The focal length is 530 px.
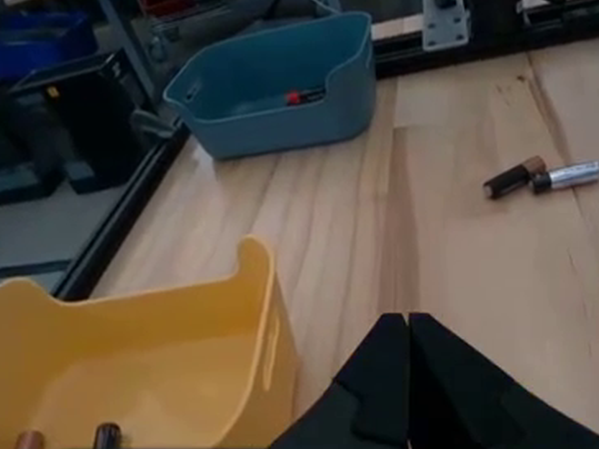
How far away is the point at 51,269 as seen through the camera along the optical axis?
2125 millimetres

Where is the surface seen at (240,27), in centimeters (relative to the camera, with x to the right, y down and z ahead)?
(-35.3, -122.3, 338.5)

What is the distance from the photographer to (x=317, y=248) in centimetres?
41.3

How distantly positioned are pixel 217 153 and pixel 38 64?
2.930 meters

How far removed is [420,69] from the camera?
1.958 ft

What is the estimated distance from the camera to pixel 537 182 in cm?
37.4

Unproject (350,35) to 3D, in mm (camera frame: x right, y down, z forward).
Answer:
(56, -203, 574)

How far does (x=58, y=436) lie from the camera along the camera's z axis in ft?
1.133

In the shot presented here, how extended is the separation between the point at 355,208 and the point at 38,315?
0.788 feet

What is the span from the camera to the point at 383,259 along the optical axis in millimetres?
379

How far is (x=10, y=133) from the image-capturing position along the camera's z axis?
2.621 metres

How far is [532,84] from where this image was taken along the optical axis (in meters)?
0.502

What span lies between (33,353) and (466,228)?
308 mm

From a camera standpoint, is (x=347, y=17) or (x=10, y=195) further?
(x=10, y=195)

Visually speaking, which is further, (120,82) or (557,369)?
(120,82)

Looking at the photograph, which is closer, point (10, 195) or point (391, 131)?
point (391, 131)

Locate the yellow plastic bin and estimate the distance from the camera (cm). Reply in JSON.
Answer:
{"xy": [105, 376], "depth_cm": 37.3}

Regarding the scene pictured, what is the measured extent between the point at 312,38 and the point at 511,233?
0.339 meters
